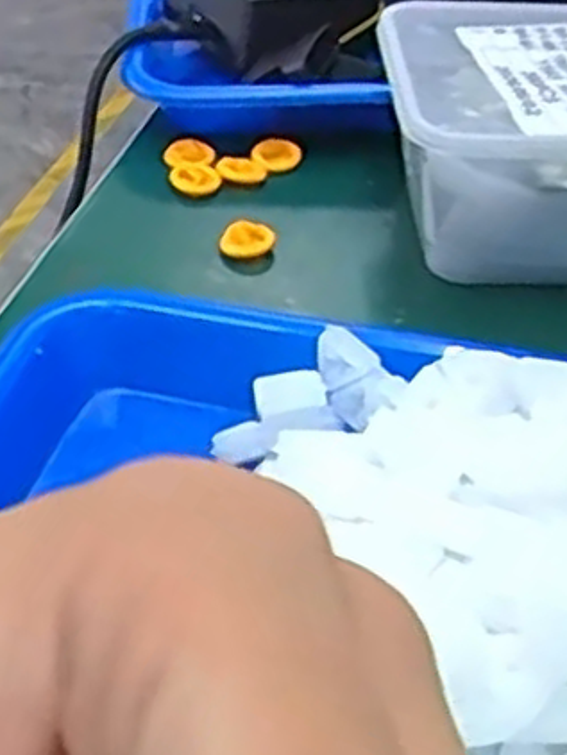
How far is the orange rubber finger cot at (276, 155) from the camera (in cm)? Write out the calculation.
Edge pixels: (249, 155), (303, 155)
Physical span ≈ 2.2 cm
Span in pixels = 303 - 249 = 54 px
Focal length ≈ 1130 px
Depth = focal length * physical span / span in pixels = 1130 * 2.2 / 54 = 46.0 cm
